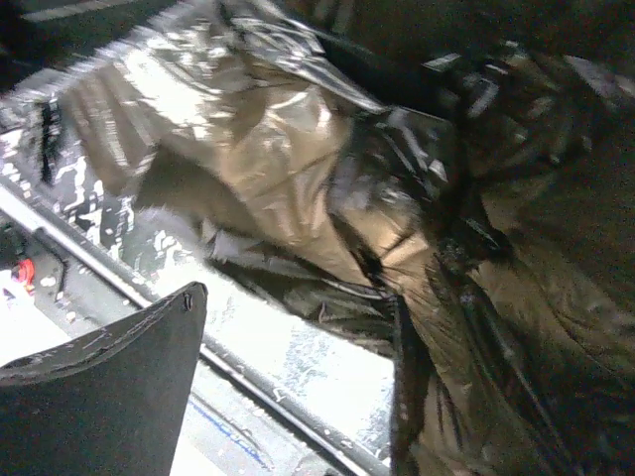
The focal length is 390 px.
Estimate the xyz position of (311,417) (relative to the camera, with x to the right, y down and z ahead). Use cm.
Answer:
(-1.1, 18.8, 41.3)

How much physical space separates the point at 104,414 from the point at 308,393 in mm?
343

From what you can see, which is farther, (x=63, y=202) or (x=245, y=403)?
(x=63, y=202)

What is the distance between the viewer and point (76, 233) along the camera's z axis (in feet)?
1.616

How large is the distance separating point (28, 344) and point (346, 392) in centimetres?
52.1

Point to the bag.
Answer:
(327, 168)

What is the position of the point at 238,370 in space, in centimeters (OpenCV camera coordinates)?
(-9.2, 14.3, 43.1)

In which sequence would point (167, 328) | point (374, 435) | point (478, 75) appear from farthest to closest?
point (374, 435) → point (478, 75) → point (167, 328)

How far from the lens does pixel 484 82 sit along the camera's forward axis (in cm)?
27.7

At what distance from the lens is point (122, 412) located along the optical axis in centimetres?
8.4

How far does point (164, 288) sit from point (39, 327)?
273mm

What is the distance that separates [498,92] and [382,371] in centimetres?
25.0

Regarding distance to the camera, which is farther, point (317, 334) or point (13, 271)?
point (13, 271)

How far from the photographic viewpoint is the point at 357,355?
1.194ft

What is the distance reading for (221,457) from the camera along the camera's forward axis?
0.462m

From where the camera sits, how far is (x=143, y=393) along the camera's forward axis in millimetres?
94

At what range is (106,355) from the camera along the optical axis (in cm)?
8.0

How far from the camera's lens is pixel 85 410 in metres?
0.071
